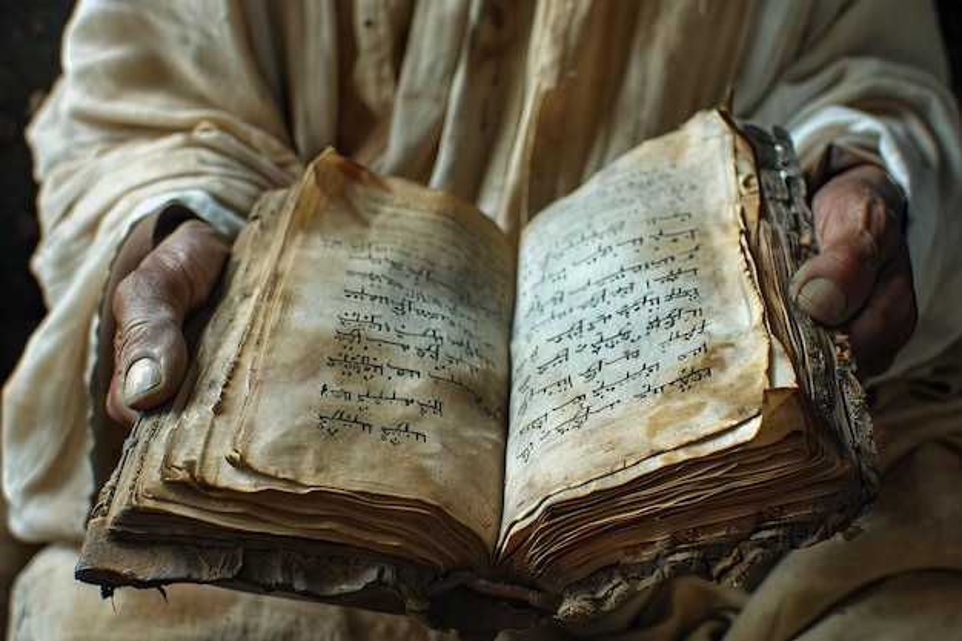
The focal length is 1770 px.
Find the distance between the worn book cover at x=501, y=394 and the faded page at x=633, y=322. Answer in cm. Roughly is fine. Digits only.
6
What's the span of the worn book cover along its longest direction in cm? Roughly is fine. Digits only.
25
